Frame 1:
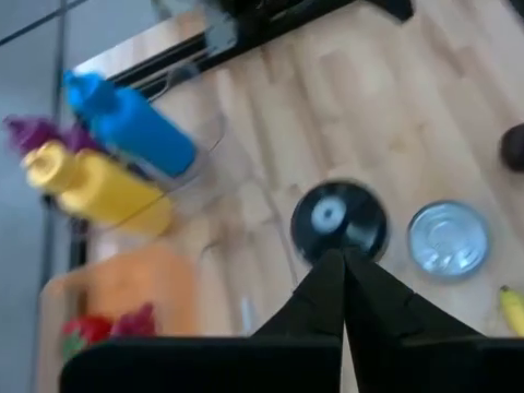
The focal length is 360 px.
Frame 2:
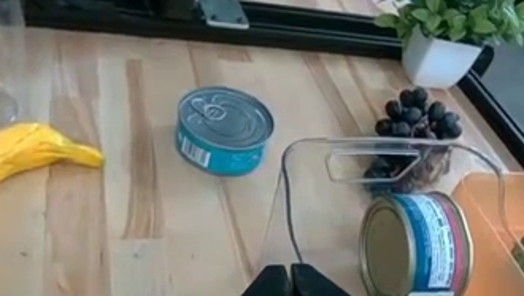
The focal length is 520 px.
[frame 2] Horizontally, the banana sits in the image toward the left.
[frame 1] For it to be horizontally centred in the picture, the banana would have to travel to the left.
